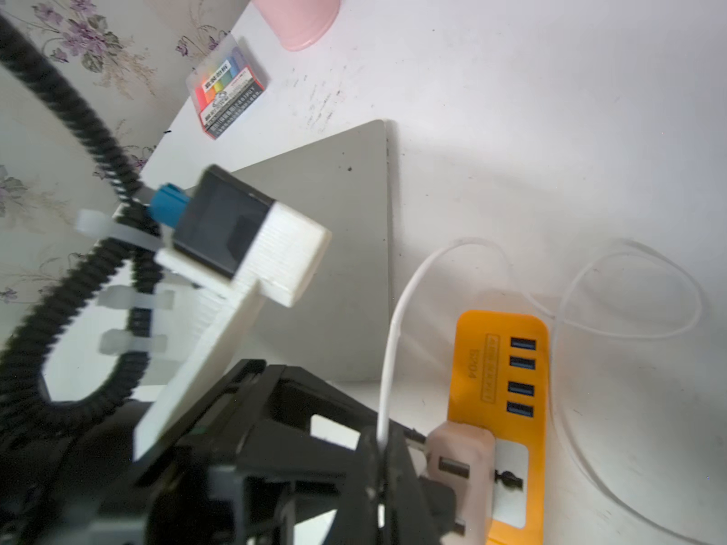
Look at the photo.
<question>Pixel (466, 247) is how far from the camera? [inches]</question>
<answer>9.0 inches</answer>
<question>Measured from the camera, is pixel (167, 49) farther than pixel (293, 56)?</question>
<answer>yes</answer>
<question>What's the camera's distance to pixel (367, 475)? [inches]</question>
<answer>3.0 inches</answer>
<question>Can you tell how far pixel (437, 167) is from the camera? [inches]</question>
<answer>10.2 inches</answer>
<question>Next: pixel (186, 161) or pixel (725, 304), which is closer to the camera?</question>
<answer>pixel (725, 304)</answer>
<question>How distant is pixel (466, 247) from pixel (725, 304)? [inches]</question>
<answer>5.6 inches</answer>
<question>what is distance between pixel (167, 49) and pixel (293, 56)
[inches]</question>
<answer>10.1 inches</answer>
